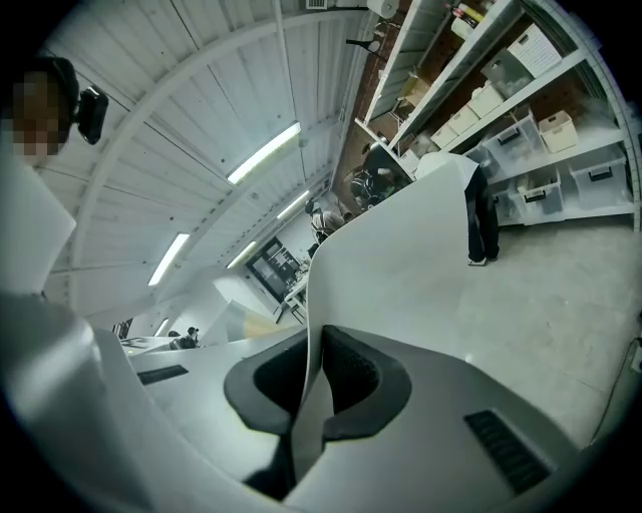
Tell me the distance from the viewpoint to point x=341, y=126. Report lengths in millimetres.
2637
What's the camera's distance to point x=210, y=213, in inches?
95.4
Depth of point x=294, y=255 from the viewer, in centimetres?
504.5
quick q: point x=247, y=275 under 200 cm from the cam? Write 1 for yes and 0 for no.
0
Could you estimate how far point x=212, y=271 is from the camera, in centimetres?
401.1
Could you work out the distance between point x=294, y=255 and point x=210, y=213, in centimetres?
299.4
